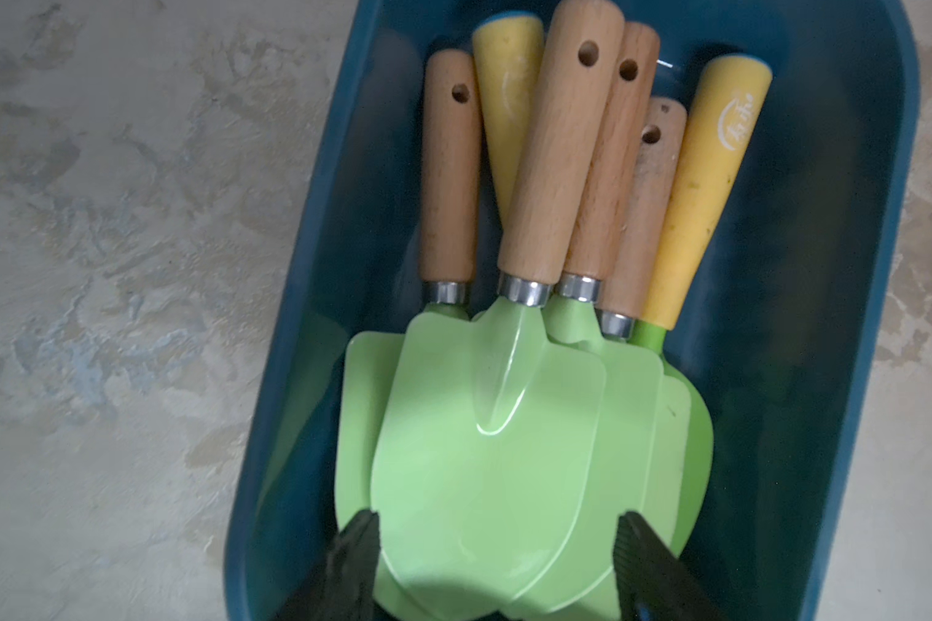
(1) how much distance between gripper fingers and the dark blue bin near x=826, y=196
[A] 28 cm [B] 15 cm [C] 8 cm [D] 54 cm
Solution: [B] 15 cm
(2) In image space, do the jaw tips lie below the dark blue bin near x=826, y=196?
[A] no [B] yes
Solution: [B] yes
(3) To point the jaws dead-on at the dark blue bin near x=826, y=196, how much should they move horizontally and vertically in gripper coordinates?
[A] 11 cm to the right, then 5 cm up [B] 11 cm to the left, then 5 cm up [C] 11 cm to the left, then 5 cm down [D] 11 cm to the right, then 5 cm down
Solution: [A] 11 cm to the right, then 5 cm up
